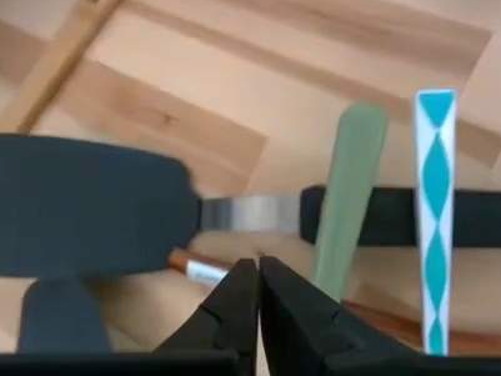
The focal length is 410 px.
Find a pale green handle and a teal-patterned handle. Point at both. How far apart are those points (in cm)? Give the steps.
Pale green handle: pixel (345, 191), depth ≈ 16.5 cm
Teal-patterned handle: pixel (434, 202), depth ≈ 15.7 cm
Gap across the image ≈ 3.3 cm
Depth gap = 16.5 - 15.7 = 0.8 cm
Straight-line distance = √(gap across the image² + depth gap²) = √(3.3² + 0.8²) = 3.4 cm
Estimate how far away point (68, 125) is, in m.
0.25
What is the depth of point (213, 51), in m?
0.23
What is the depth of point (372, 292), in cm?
19.1
